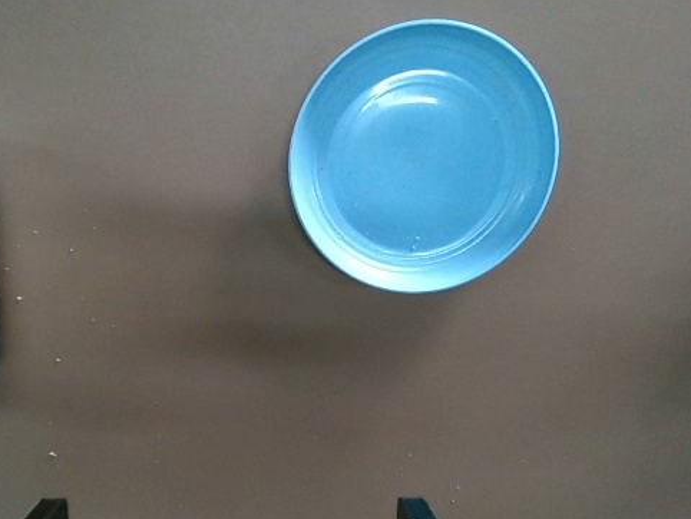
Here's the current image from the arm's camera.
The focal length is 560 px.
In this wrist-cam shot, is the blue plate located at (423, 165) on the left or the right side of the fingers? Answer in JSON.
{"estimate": "right"}
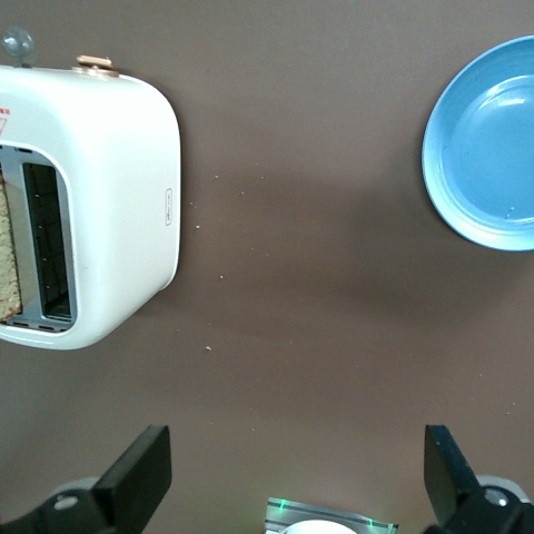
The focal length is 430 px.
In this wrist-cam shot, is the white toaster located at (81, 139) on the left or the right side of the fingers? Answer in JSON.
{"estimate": "left"}
